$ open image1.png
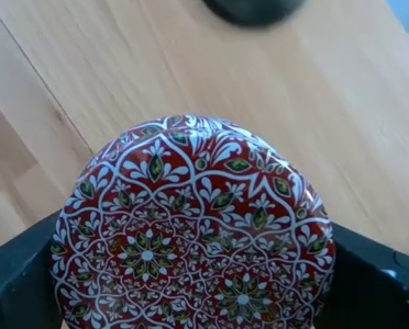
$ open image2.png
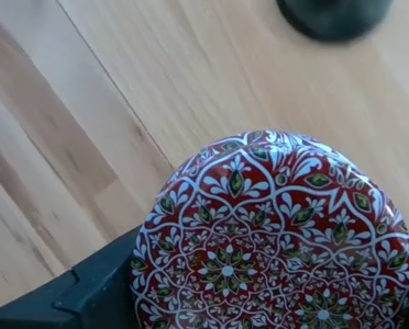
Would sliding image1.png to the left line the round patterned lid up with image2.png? no
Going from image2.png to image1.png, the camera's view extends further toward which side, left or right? right
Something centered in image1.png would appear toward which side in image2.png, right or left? right
